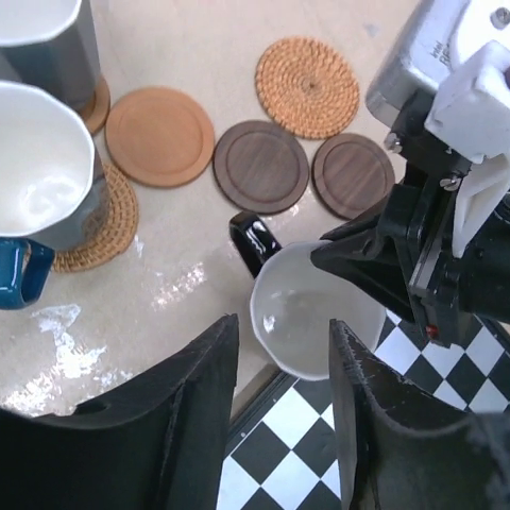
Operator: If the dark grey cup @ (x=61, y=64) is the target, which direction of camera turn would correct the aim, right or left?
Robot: left
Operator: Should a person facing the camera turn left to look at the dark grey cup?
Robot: no
